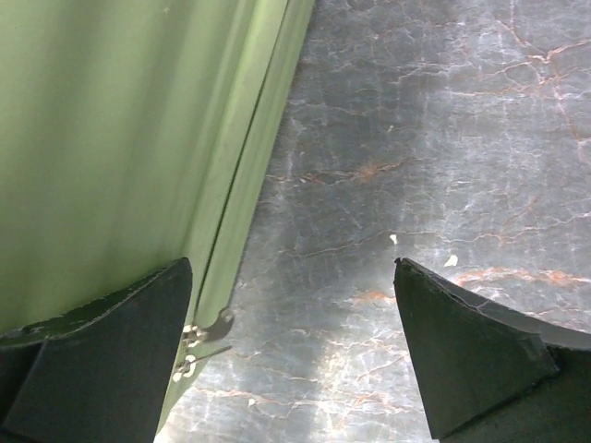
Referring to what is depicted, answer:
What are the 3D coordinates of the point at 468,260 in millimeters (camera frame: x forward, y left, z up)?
(278, -134, -29)

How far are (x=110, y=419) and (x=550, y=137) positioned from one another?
1.032ft

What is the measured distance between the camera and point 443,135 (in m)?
0.28

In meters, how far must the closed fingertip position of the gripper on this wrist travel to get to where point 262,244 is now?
0.15

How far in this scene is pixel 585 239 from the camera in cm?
26.6

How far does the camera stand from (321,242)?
0.961 ft

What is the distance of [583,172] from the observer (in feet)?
0.86

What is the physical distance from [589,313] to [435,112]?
191mm

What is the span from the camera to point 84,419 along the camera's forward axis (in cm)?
7.6

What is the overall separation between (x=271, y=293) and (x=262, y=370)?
0.07m

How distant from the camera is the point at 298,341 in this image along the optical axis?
0.30 m

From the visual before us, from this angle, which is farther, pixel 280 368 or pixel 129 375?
pixel 280 368

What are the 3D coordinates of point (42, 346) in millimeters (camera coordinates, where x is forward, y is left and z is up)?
(63, 45, -22)

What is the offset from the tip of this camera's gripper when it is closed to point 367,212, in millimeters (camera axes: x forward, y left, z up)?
(137, -59, 25)

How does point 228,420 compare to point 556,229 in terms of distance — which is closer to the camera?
point 556,229

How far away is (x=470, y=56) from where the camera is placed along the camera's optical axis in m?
0.27

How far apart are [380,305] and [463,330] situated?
0.21 meters

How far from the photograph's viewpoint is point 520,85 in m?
0.27

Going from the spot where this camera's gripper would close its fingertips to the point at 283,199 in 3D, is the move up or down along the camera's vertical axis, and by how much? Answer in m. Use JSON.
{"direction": "up", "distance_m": 0.036}

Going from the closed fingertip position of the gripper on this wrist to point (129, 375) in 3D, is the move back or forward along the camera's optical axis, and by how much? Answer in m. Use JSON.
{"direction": "back", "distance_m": 0.055}

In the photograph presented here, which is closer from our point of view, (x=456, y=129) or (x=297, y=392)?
(x=456, y=129)

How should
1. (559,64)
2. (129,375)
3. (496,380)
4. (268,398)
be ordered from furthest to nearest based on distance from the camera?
(268,398)
(559,64)
(129,375)
(496,380)

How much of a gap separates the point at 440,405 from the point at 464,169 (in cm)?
21.4

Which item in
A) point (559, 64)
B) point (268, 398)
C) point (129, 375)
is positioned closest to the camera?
point (129, 375)

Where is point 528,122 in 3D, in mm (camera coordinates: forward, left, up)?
(266, -174, 75)

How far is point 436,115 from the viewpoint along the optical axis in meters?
0.27

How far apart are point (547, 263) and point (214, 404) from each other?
296 millimetres
